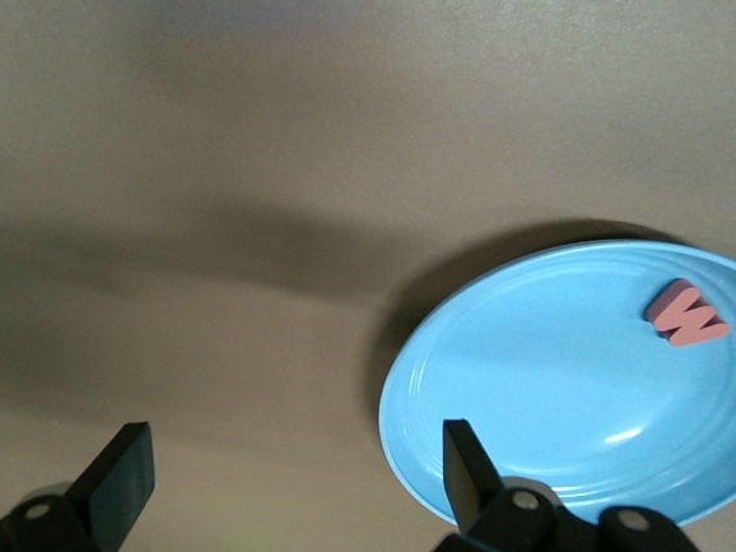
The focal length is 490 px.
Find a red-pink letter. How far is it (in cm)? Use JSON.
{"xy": [680, 312], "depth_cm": 22.0}
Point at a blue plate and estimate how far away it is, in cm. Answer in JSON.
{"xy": [545, 353], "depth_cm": 24.5}
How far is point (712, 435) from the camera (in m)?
0.255
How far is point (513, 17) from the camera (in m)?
0.182
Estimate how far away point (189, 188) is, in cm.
22.3
